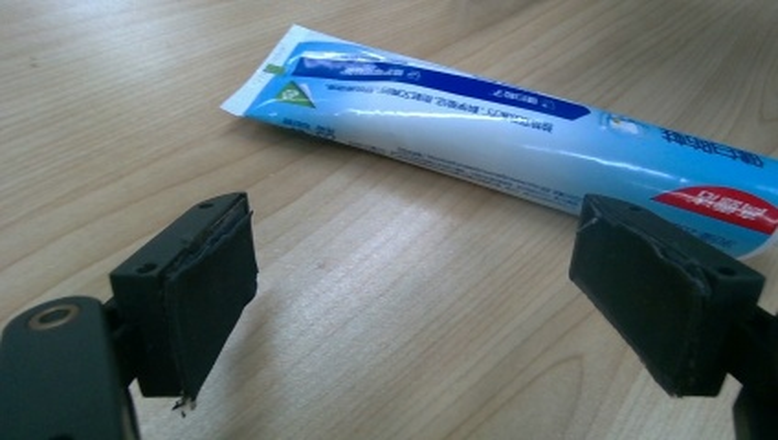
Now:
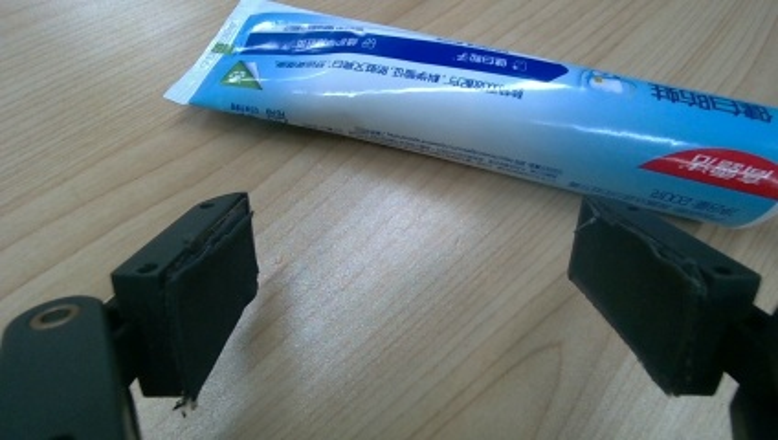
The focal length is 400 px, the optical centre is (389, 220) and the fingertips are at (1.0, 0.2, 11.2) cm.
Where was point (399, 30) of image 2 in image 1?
[437, 65]
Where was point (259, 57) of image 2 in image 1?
[310, 80]
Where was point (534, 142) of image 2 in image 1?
[559, 170]
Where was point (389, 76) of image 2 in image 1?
[433, 104]
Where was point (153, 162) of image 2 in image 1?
[204, 166]
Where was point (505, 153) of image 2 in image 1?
[533, 180]
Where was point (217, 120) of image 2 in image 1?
[264, 133]
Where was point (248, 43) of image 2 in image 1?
[299, 66]
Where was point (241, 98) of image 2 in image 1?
[293, 113]
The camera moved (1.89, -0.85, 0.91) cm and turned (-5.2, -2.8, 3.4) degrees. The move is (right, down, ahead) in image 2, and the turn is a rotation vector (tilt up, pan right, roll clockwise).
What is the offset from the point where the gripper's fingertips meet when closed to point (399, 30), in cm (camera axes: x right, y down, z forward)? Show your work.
Match in image 1: (437, 65)
Lens distortion: small
With the camera's turn undone = (437, 65) rotated by (5.2, 2.8, -3.4) degrees = (449, 17)
Parallax in x = 449 - 399 = 50 px
Pixels from centre = 449 - 389 = 60 px
Depth = (focal length * move right - pixels from centre * move ahead) / parallax = (400 * 1.89 - 60 * 0.91) / 50 = (756 - 54.6) / 50 = 701.4 / 50 = 14.0 cm
Right of the camera = (x - centre x) * depth / focal length = (399 - 389) * 14.0 / 400 = 0.3 cm
Down from the camera = (y - centre y) * depth / focal length = (30 - 220) * 14.0 / 400 = -6.7 cm
From the fingertips = (right, down, depth) - fingertips = (0.3, -6.7, 14.0) - (1.0, 0.2, 11.2) = (-0.7, -6.9, 2.8) cm
Between the fingers? no
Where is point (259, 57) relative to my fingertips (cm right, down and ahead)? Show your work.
Match in image 1: (310, 80)
Lens distortion: small
With the camera's turn undone = (310, 80) rotated by (5.2, 2.8, -3.4) degrees = (318, 44)
Parallax in x = 318 - 259 = 59 px
Pixels from centre = 318 - 389 = -71 px
Depth = (focal length * move right - pixels from centre * move ahead) / parallax = (400 * 1.89 - (-71) * 0.91) / 59 = (756 - (-64.61)) / 59 = 820.61 / 59 = 13.9 cm
Right of the camera = (x - centre x) * depth / focal length = (259 - 389) * 13.9 / 400 = -4.5 cm
Down from the camera = (y - centre y) * depth / focal length = (57 - 220) * 13.9 / 400 = -5.7 cm
From the fingertips = (right, down, depth) - fingertips = (-4.5, -5.7, 13.9) - (1.0, 0.2, 11.2) = (-5.5, -5.9, 2.7) cm
Between the fingers? no
